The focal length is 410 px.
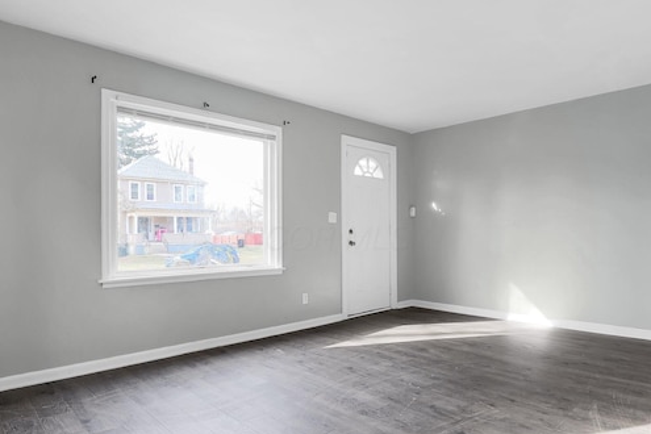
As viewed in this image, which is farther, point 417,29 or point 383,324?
point 383,324

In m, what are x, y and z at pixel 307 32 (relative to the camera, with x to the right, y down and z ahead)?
(-0.14, -1.40, 3.21)

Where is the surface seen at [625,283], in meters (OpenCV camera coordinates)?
(3.23, 0.72, 4.39)

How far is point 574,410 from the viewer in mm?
2503

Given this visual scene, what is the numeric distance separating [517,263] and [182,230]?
4054 mm

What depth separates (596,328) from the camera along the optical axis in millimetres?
4550

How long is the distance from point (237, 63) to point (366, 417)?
10.2 ft

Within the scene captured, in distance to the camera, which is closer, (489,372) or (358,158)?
(489,372)

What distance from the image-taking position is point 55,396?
2763 mm

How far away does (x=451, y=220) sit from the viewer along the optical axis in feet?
19.3

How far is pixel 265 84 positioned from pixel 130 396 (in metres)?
3.09

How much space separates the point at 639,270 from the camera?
4306 mm

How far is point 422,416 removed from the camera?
2.45m

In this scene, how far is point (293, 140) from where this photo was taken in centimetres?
482

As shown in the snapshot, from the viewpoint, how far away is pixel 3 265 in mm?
2916

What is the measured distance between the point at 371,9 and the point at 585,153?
10.9ft

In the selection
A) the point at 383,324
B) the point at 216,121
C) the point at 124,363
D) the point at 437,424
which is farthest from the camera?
the point at 383,324

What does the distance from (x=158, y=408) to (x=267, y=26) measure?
277 cm

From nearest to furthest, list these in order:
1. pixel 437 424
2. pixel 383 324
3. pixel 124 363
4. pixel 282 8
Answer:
1. pixel 437 424
2. pixel 282 8
3. pixel 124 363
4. pixel 383 324

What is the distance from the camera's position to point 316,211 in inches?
198

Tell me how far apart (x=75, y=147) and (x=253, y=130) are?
173 cm

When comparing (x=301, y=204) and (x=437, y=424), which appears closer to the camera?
(x=437, y=424)

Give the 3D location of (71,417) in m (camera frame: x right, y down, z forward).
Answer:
(-1.54, 1.22, 2.45)
